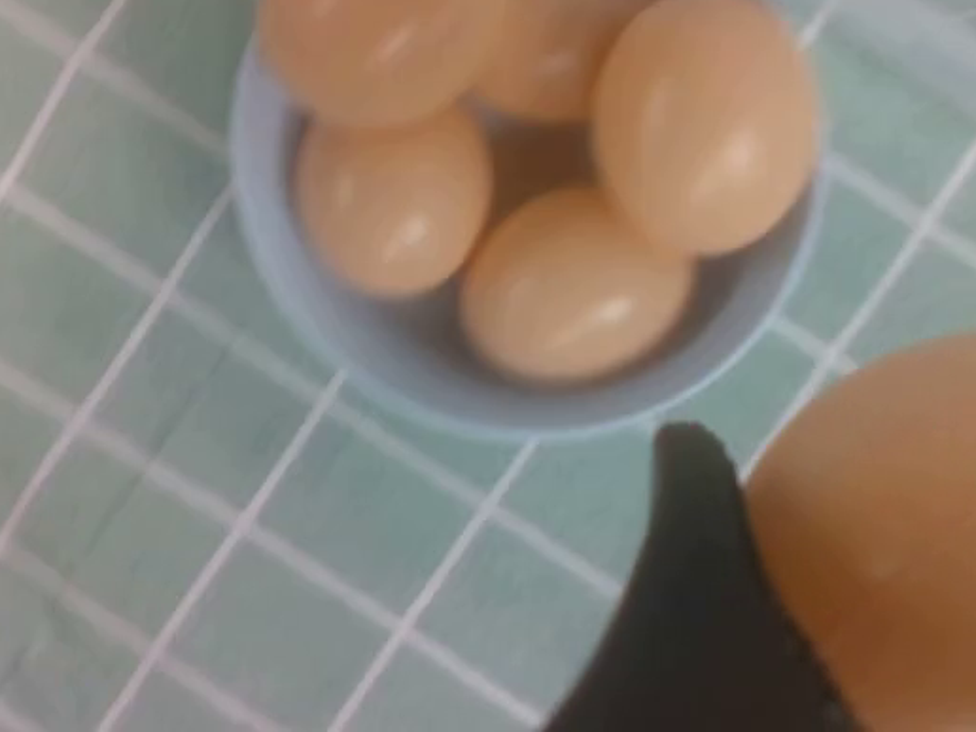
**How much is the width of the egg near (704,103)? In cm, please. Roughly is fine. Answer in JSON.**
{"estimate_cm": 4}

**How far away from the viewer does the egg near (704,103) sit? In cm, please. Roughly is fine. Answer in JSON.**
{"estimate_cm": 21}

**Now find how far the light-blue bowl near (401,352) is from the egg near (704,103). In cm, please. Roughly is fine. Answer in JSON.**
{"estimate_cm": 9}

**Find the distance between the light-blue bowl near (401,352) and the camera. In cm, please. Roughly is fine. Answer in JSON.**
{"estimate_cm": 26}

